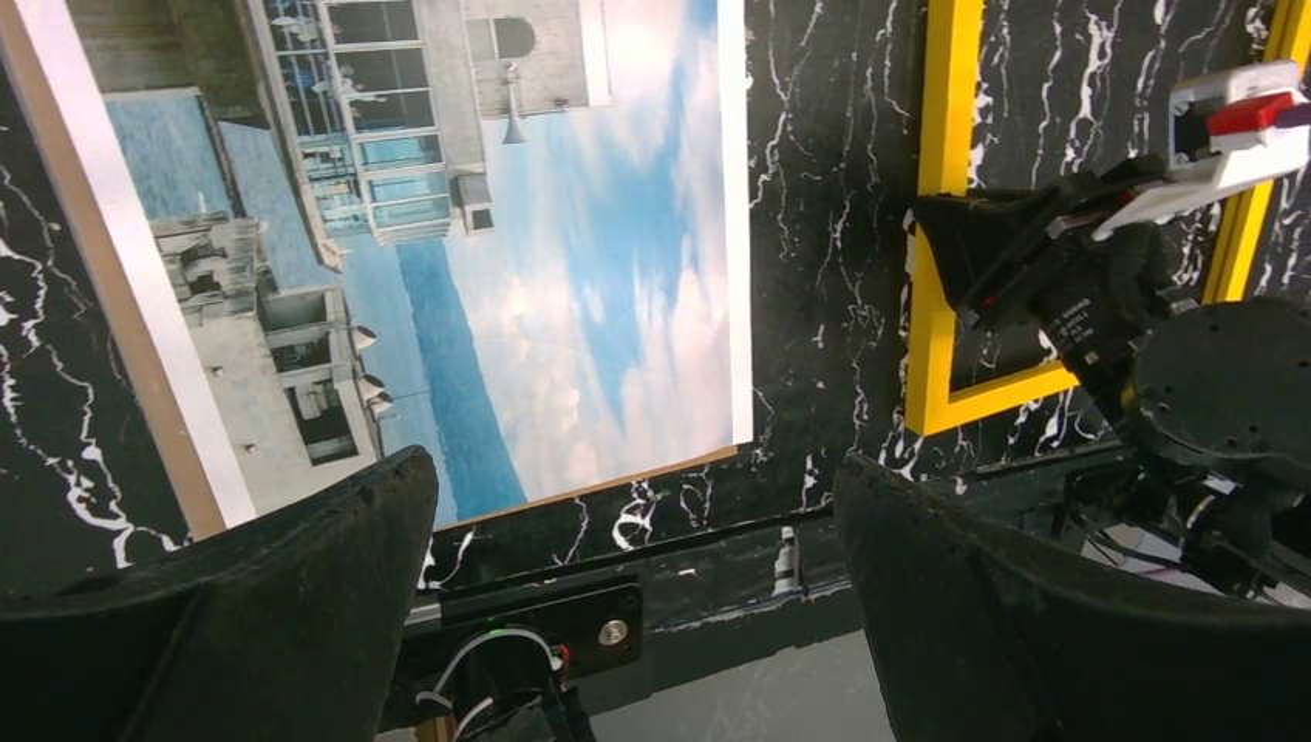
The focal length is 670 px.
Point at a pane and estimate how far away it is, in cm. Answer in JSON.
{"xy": [416, 150], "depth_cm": 30.4}
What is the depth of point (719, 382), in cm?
41.1
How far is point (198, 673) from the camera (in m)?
0.070
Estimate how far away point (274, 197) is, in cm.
29.0
